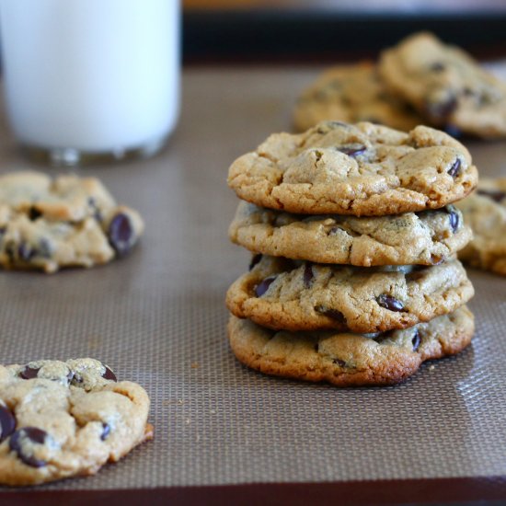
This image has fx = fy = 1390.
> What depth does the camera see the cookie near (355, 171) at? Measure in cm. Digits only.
37.9
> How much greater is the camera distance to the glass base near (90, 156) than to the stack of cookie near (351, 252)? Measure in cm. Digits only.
16.8
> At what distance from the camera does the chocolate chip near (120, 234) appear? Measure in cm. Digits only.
46.6
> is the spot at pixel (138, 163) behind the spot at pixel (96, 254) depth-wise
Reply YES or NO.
YES
